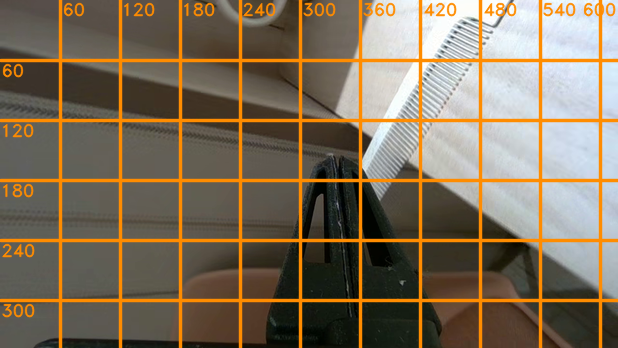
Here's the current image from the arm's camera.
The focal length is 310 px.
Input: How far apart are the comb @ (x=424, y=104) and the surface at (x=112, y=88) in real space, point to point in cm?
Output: About 14.2 cm apart.
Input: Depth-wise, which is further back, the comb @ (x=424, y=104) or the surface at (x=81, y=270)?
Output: I'd go with the surface at (x=81, y=270).
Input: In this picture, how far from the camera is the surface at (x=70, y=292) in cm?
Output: Looks like 37.8 cm.
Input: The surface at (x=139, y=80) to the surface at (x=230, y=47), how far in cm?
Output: Roughly 15.1 cm in a straight line.
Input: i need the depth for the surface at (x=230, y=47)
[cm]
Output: 28.2 cm or so.
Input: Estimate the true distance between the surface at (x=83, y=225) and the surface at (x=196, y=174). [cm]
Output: Straight line: 13.4 cm.
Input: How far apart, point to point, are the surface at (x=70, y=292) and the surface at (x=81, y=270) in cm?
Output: approx 3.5 cm
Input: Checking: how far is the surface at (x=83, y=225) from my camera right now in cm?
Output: Estimated at 34.8 cm.
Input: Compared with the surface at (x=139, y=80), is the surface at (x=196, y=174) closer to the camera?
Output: no
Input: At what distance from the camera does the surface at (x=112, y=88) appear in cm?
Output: Depth: 14.6 cm.
